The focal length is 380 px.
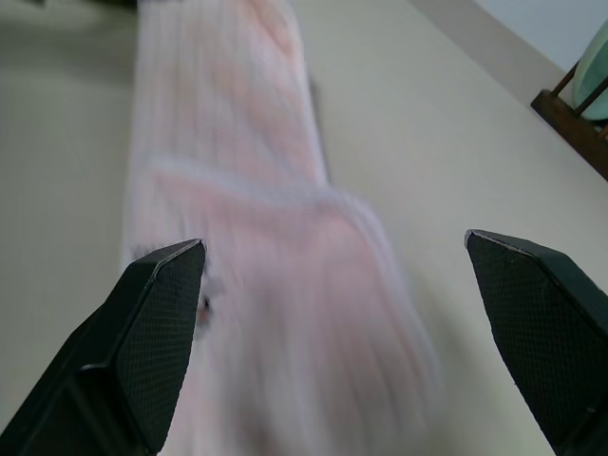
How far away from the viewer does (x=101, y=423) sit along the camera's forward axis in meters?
0.059

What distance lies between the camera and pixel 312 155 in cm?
24.7

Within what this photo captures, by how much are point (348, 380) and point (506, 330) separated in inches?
3.61

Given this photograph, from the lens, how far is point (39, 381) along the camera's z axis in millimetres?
56

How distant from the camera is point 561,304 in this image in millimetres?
67

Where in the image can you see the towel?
[286,286]

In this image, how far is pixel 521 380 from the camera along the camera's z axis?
7.9 cm

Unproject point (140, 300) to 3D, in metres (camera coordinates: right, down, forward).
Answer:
(-0.028, 0.013, 0.066)

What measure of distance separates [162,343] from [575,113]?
494mm

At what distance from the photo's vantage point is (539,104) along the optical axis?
0.446 metres

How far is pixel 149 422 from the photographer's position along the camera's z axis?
0.066 m

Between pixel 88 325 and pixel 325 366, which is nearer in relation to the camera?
pixel 88 325

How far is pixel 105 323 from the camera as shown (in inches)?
2.46

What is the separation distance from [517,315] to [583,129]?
43.7 centimetres

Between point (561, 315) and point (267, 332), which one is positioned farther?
point (267, 332)

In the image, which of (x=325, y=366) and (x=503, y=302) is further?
(x=325, y=366)

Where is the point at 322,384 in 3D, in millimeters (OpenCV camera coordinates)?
(10, 67, 159)
